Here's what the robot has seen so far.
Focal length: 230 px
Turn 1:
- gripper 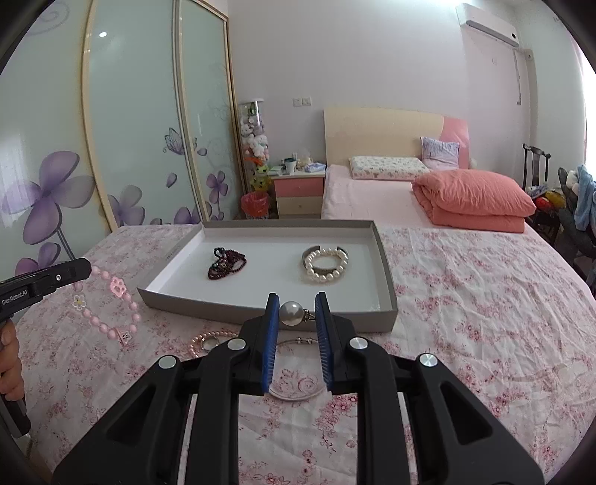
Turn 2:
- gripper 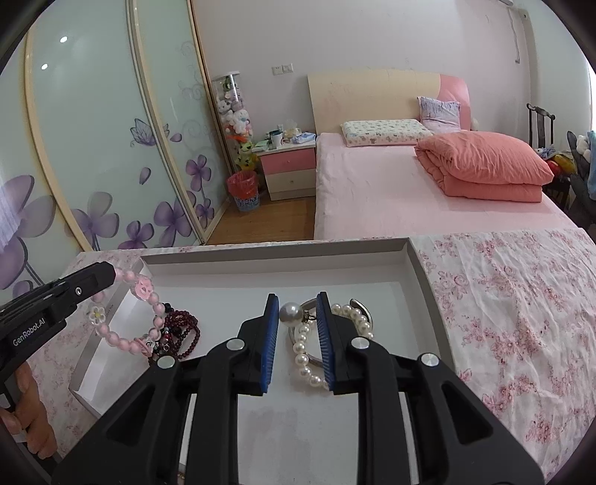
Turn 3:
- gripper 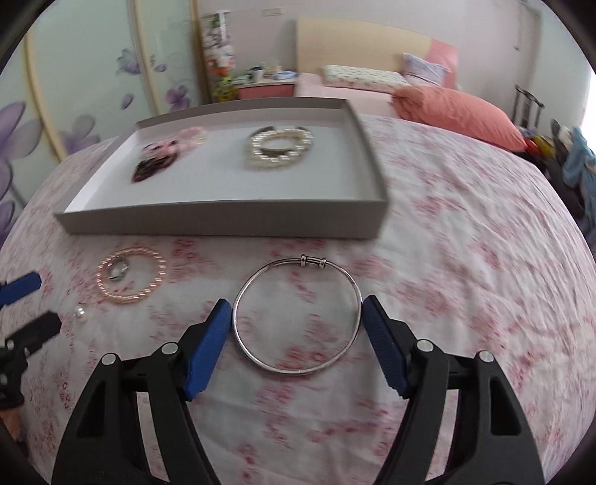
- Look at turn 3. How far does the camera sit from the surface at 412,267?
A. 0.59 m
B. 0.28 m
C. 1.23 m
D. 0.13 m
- D
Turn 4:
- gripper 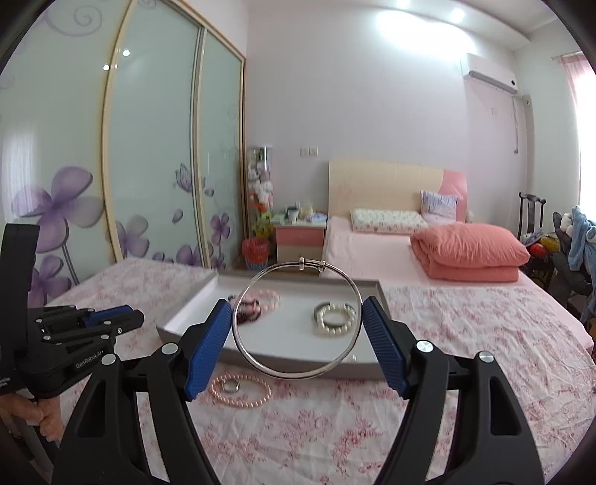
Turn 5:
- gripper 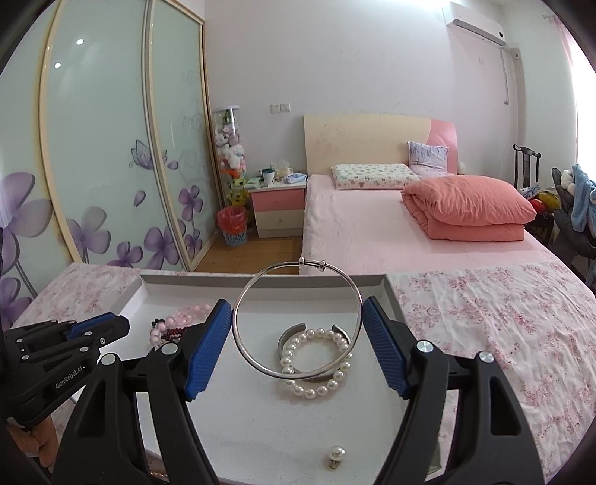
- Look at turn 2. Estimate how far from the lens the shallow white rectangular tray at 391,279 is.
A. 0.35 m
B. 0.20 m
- B
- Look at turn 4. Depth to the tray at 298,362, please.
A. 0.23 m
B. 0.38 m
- A
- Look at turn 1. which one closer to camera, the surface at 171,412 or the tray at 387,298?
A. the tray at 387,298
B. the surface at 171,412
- B
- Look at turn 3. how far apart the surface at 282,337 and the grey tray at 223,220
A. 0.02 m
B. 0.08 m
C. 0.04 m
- B
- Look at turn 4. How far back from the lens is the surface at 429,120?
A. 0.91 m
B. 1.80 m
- B
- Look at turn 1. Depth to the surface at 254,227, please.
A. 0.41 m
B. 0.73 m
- A
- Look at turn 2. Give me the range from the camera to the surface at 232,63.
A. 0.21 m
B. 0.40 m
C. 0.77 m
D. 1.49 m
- D
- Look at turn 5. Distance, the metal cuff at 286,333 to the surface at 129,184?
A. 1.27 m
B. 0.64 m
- A
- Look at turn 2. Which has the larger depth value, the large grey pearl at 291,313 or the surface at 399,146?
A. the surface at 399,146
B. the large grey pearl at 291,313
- A
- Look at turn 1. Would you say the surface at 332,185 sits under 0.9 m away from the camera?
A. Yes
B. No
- B
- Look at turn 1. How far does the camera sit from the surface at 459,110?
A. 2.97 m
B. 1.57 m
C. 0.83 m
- B
